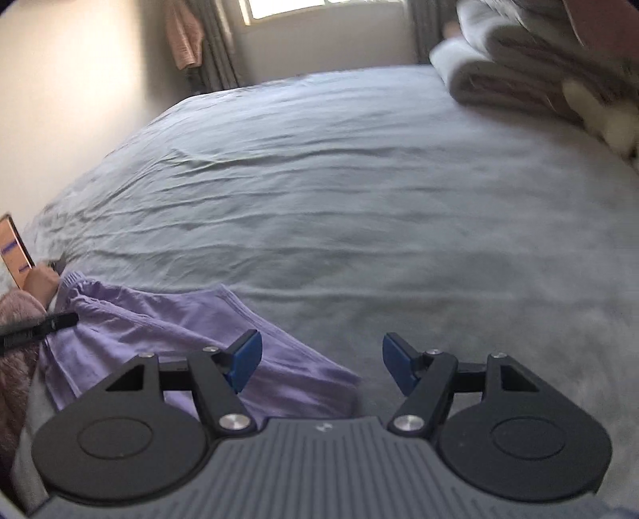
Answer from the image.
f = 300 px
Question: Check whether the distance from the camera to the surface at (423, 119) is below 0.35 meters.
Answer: No

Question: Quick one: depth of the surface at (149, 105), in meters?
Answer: 1.784

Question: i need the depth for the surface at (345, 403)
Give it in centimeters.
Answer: 16.6

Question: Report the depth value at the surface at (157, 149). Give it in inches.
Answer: 30.1

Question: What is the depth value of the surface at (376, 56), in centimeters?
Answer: 185.0

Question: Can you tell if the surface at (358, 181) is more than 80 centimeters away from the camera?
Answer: No

